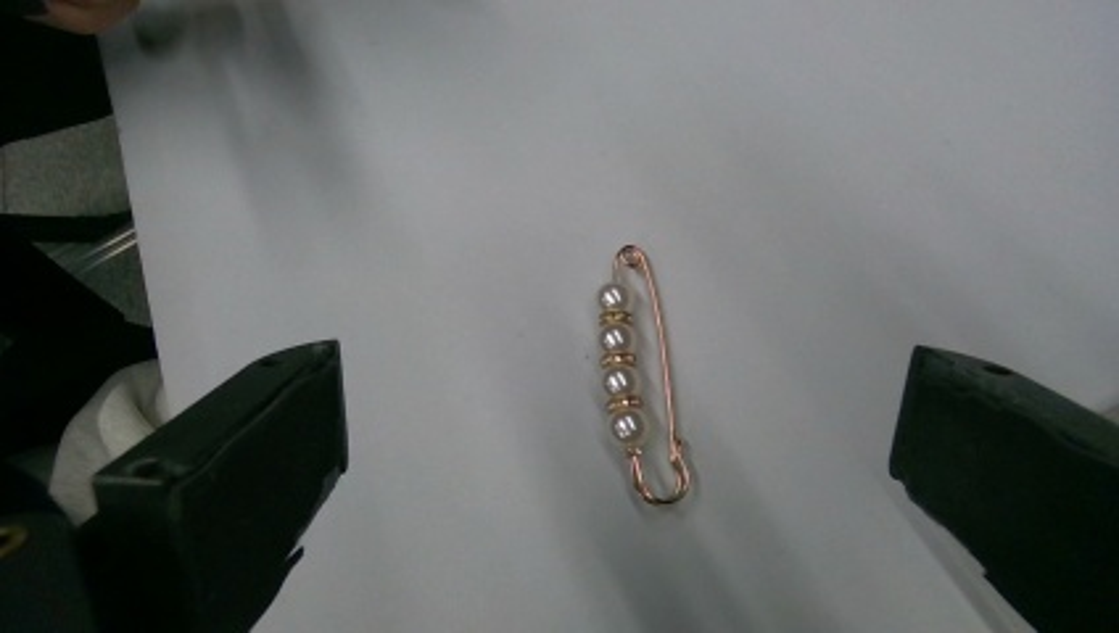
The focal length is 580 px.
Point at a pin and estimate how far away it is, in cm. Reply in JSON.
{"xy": [632, 259], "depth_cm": 17.9}
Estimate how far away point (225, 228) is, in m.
0.227
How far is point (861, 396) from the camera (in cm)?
14.9
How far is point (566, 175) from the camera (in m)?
0.199
